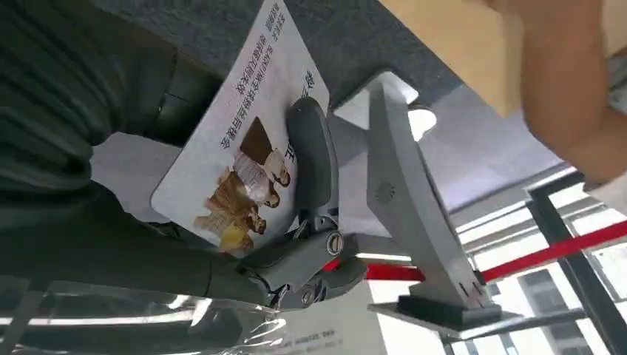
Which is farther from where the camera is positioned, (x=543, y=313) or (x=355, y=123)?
(x=543, y=313)

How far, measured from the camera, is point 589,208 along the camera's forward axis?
9.092 feet

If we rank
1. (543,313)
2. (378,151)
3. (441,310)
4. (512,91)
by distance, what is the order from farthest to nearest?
1. (543,313)
2. (378,151)
3. (441,310)
4. (512,91)

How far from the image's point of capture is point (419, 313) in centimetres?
95.3

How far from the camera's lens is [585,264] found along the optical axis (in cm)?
246.4

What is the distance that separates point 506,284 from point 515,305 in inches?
7.84

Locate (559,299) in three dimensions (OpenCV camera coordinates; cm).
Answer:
(216.2, 105.3, 278.9)

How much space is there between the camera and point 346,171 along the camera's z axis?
2.04 meters

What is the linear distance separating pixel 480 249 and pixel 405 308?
9.000ft

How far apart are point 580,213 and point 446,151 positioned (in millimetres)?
1709

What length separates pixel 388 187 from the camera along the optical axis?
4.001 ft

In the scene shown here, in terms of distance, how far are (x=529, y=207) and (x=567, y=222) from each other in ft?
1.06

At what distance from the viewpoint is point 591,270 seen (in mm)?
2432

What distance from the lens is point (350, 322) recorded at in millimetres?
3041

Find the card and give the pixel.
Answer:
(237, 148)

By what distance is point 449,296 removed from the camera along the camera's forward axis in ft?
3.19

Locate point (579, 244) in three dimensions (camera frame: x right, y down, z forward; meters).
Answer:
(0.926, 0.226, 1.105)

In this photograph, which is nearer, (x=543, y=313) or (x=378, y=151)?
(x=378, y=151)
